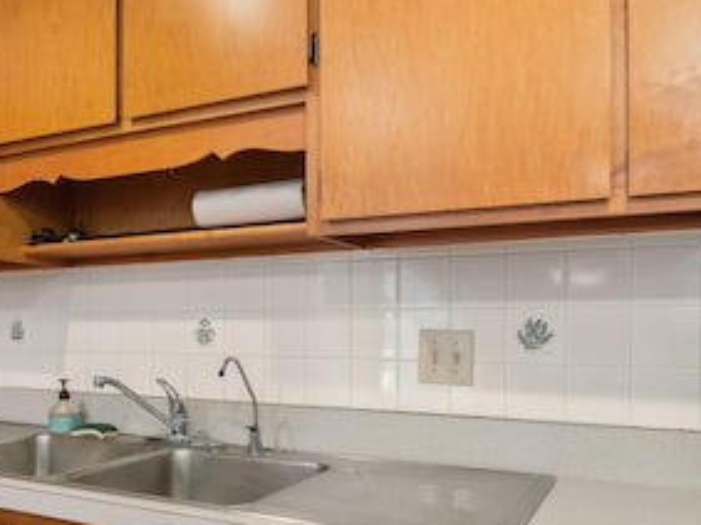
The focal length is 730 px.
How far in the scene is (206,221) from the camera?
1.58m

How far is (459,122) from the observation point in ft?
4.23

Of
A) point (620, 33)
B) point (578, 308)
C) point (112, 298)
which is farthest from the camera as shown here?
point (112, 298)

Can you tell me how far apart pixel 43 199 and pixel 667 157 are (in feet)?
4.75

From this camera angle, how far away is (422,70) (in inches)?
52.0

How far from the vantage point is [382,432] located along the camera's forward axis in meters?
1.57

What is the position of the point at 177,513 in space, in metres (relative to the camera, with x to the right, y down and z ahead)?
(-0.27, 0.39, 1.08)

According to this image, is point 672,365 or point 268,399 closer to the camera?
point 672,365

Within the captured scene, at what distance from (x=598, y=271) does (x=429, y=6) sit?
0.59 m

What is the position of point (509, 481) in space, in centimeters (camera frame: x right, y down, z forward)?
(29, 41, 138)

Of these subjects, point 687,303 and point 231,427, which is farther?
point 231,427

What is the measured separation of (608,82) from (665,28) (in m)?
0.10

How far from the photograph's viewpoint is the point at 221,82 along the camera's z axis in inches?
58.2

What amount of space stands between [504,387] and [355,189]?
525 millimetres

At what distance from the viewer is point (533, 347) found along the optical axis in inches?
59.9

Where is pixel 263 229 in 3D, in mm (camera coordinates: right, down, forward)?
(-180, -63, 1465)

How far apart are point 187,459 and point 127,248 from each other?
1.67 feet

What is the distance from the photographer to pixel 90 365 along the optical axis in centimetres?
192

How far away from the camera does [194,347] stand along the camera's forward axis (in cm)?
181

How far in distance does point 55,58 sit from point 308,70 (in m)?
0.65

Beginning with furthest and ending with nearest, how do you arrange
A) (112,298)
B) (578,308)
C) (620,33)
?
(112,298)
(578,308)
(620,33)

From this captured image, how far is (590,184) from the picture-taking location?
122 cm
